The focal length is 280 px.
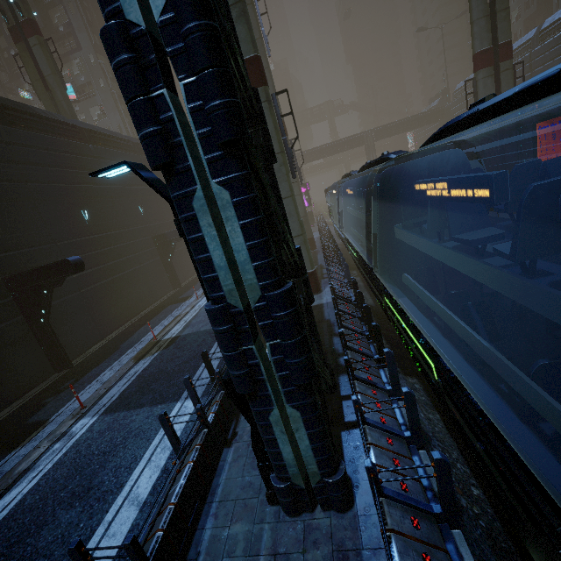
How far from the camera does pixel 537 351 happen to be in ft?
14.6

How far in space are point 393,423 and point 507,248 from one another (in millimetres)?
3628

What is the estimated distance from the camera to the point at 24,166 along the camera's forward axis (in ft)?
47.2

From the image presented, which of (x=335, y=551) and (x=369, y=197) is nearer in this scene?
(x=335, y=551)

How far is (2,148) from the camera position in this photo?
13539 millimetres

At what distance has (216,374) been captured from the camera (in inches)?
269

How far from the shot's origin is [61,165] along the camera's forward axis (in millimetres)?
16641

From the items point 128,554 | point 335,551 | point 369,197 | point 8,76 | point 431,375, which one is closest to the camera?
point 128,554

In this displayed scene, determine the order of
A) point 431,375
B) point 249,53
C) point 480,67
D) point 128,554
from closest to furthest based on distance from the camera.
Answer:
point 128,554 → point 431,375 → point 249,53 → point 480,67

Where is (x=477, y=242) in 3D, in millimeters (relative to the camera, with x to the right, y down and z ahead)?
(2516, -487, 3586)

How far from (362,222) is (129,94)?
44.8ft

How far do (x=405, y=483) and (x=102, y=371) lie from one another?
1259cm

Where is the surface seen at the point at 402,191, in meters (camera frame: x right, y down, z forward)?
(2.59, -1.89, 5.95)

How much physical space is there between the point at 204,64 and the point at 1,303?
48.7 ft

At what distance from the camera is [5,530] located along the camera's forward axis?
226 inches

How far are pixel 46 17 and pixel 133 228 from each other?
3982cm

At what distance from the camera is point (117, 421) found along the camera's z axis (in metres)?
8.28

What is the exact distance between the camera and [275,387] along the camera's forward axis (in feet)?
13.2

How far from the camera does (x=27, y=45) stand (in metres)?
21.0

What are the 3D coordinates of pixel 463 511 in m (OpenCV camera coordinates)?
(2.76, 3.49, 4.24)

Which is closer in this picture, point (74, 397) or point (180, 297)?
point (74, 397)

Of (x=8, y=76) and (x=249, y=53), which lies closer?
(x=249, y=53)

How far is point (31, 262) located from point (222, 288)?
15288 mm
